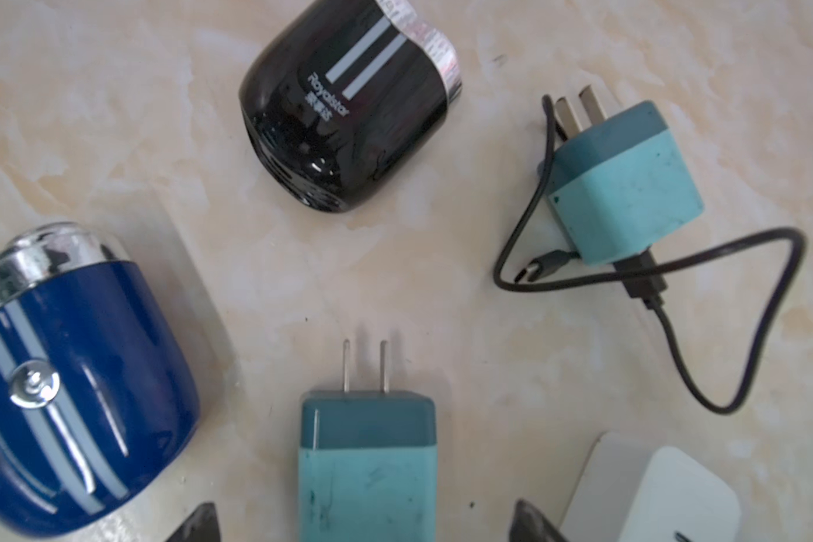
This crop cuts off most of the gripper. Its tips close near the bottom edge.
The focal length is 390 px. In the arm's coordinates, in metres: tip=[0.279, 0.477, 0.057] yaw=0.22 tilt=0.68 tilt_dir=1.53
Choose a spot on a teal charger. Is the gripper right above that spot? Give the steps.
Teal charger: pixel (365, 493)
Spot straight below the gripper: (355, 511)
Gap right in the image ~ 0.003 m
Gap up in the image ~ 0.004 m
Image right, in the arm's axes = (cos(yaw), sin(yaw)) = (cos(0.22), sin(0.22)) = (0.976, 0.218)
Image up, in the arm's axes = (-sin(yaw), cos(yaw)) = (-0.218, 0.976)
Move = gap right * image right + gap up * image up = 0.003 * (0.976, 0.218) + 0.004 * (-0.218, 0.976) = (0.002, 0.005) m
Target = tip + move = (0.279, 0.477) + (0.002, 0.005) = (0.281, 0.482) m
Distance to move = sqrt(0.002**2 + 0.005**2) = 0.005 m
Lined up (within 0.02 m)? 0.005 < 0.02, so yes
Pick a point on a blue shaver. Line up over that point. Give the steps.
Blue shaver: pixel (41, 384)
Spot straight below the gripper: (355, 511)
Gap right in the image ~ -0.077 m
Gap up in the image ~ 0.033 m
Image right, in the arm's axes = (cos(yaw), sin(yaw)) = (cos(0.22), sin(0.22)) = (0.976, 0.218)
Image up, in the arm's axes = (-sin(yaw), cos(yaw)) = (-0.218, 0.976)
Move = gap right * image right + gap up * image up = -0.077 * (0.976, 0.218) + 0.033 * (-0.218, 0.976) = (-0.082, 0.015) m
Target = tip + move = (0.279, 0.477) + (-0.082, 0.015) = (0.197, 0.492) m
Distance to move = sqrt((-0.082)**2 + 0.015**2) = 0.083 m
Lined up before moving (within 0.02 m)? 0.083 >= 0.02, so no
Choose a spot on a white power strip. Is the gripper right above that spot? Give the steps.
White power strip: pixel (666, 517)
Spot straight below the gripper: (355, 511)
Gap right in the image ~ 0.105 m
Gap up in the image ~ -0.007 m
Image right, in the arm's axes = (cos(yaw), sin(yaw)) = (cos(0.22), sin(0.22)) = (0.976, 0.218)
Image up, in the arm's axes = (-sin(yaw), cos(yaw)) = (-0.218, 0.976)
Move = gap right * image right + gap up * image up = 0.105 * (0.976, 0.218) + (-0.007) * (-0.218, 0.976) = (0.104, 0.016) m
Target = tip + move = (0.279, 0.477) + (0.104, 0.016) = (0.383, 0.493) m
Distance to move = sqrt(0.104**2 + 0.016**2) = 0.105 m
Lined up (within 0.02 m)? 0.105 >= 0.02, so no
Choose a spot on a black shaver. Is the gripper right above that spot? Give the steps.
Black shaver: pixel (351, 98)
Spot straight below the gripper: (355, 511)
Gap right in the image ~ -0.004 m
Gap up in the image ~ 0.112 m
Image right, in the arm's axes = (cos(yaw), sin(yaw)) = (cos(0.22), sin(0.22)) = (0.976, 0.218)
Image up, in the arm's axes = (-sin(yaw), cos(yaw)) = (-0.218, 0.976)
Move = gap right * image right + gap up * image up = -0.004 * (0.976, 0.218) + 0.112 * (-0.218, 0.976) = (-0.028, 0.108) m
Target = tip + move = (0.279, 0.477) + (-0.028, 0.108) = (0.251, 0.585) m
Distance to move = sqrt((-0.028)**2 + 0.108**2) = 0.112 m
Lined up (within 0.02 m)? 0.112 >= 0.02, so no
